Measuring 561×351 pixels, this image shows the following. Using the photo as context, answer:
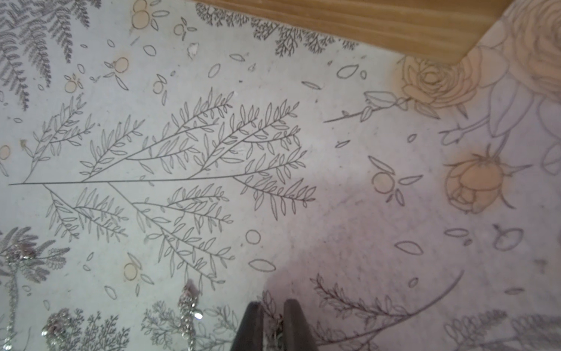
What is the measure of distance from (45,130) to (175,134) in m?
0.070

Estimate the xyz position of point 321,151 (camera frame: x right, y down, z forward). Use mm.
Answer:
(17, -9, 106)

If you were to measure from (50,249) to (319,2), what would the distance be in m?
0.158

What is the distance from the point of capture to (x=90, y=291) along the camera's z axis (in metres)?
0.113

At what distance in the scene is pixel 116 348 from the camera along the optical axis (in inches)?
4.31

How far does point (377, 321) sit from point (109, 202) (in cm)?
12.5

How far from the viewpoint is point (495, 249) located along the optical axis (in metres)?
0.097

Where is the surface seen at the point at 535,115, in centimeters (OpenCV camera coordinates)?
(9.6, -2.1, 9.9)

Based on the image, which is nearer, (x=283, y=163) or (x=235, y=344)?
(x=235, y=344)

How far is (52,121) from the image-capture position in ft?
0.396

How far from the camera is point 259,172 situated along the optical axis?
0.108m

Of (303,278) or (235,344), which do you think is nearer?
(235,344)

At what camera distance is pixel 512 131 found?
9.9 centimetres

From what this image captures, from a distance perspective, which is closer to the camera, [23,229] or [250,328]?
[250,328]

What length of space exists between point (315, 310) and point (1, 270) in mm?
152

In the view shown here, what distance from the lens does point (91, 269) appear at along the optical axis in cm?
11.3

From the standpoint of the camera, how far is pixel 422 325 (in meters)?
0.098

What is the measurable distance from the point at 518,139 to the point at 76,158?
19.0 cm

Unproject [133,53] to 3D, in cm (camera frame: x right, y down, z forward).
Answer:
(-7.1, -5.5, 11.9)

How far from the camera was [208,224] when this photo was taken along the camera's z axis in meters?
0.109

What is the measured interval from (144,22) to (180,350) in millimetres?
141
